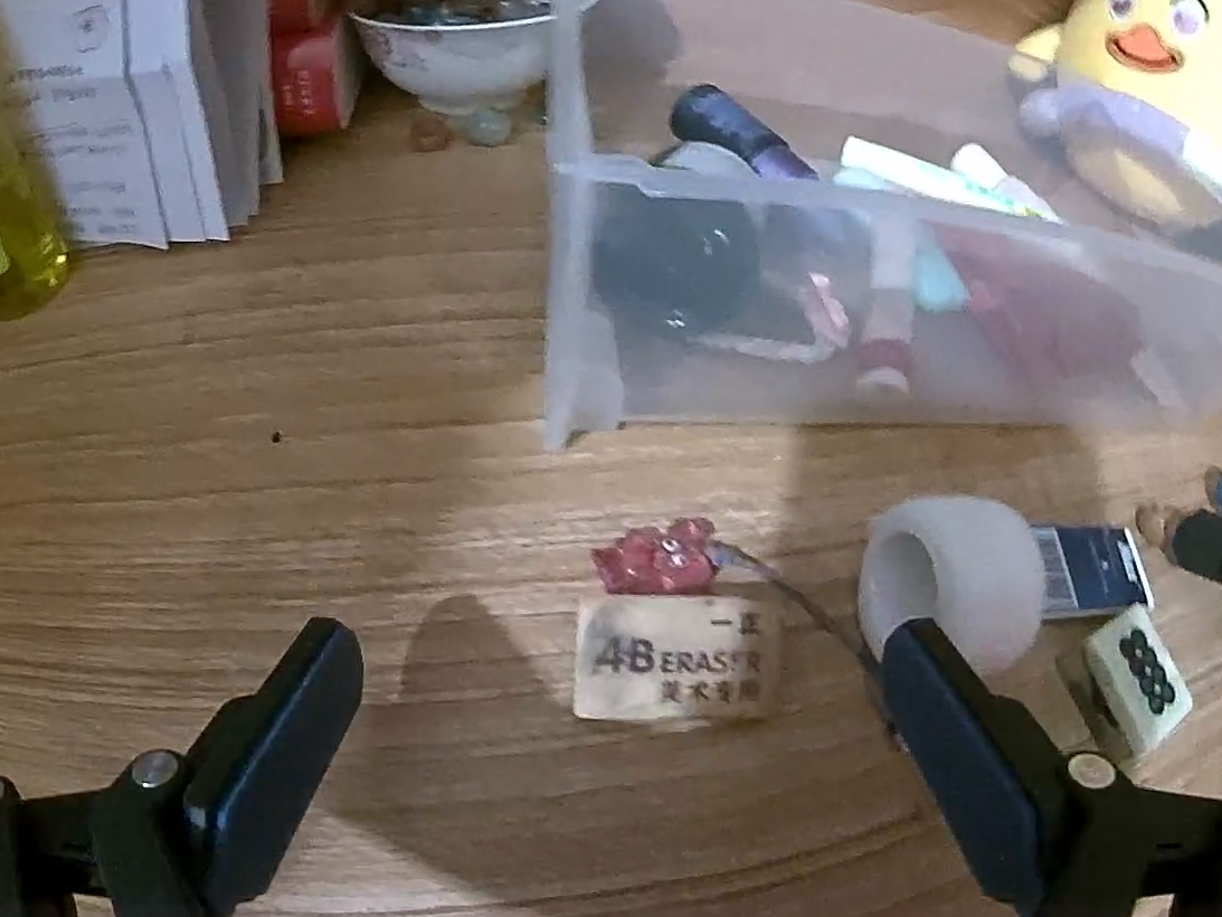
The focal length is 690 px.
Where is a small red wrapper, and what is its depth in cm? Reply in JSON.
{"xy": [656, 557], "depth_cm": 14.5}
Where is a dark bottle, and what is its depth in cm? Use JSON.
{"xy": [679, 258], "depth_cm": 12.6}
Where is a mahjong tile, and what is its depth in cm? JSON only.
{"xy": [1139, 683], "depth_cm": 12.1}
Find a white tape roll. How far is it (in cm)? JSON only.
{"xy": [953, 583], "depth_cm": 11.4}
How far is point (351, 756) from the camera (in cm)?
11.8
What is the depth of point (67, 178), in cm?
17.3
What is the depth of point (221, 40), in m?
0.166
